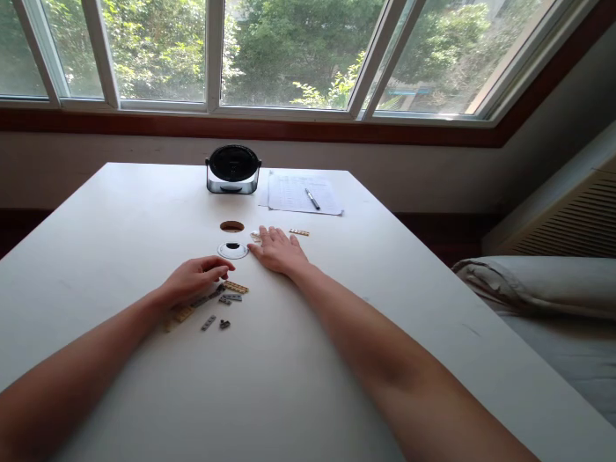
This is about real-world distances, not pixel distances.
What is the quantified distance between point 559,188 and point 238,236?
200.1 centimetres

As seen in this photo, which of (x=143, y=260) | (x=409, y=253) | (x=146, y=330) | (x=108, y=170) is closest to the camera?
(x=146, y=330)

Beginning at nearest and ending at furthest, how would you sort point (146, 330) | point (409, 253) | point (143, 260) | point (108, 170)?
1. point (146, 330)
2. point (143, 260)
3. point (409, 253)
4. point (108, 170)

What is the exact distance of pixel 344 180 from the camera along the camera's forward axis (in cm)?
103.1

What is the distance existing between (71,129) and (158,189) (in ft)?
3.023

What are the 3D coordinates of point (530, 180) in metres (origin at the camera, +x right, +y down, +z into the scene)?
(1.501, -0.498, 2.400)

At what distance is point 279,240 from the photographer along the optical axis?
617 mm

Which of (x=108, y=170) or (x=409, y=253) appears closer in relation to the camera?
(x=409, y=253)

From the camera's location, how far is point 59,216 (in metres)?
0.550

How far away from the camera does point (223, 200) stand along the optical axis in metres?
0.774

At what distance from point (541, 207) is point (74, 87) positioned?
337.14 inches

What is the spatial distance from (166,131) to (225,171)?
1.021 meters

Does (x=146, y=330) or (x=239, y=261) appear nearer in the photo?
(x=146, y=330)

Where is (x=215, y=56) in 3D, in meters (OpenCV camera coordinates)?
(-0.363, -0.950, 0.982)

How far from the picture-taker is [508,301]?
3.951ft

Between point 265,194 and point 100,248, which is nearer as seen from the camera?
point 100,248

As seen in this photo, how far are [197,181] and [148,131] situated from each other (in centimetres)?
82.8

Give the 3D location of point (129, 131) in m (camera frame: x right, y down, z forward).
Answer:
(-0.964, -0.724, 1.261)

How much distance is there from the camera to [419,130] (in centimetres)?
170.9

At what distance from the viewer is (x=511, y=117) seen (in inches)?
70.63

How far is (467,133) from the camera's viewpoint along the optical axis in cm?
181.7

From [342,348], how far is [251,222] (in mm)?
409

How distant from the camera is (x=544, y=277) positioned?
116.9cm
